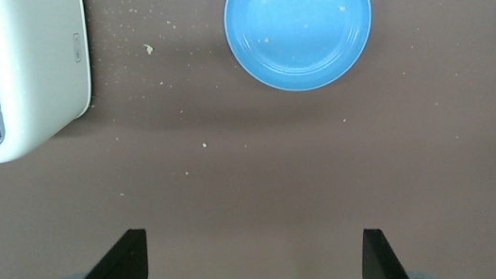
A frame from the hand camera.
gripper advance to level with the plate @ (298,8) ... 35.6 centimeters
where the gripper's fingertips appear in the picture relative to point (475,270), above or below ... above
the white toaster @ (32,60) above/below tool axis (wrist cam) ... up: 8.2 centimeters
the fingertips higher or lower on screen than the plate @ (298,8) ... lower
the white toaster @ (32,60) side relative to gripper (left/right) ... left
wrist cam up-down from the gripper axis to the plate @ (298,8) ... up: 15.5 centimeters
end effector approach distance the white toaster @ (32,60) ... 22.2 centimeters
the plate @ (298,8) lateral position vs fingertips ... right: 3.6 centimeters
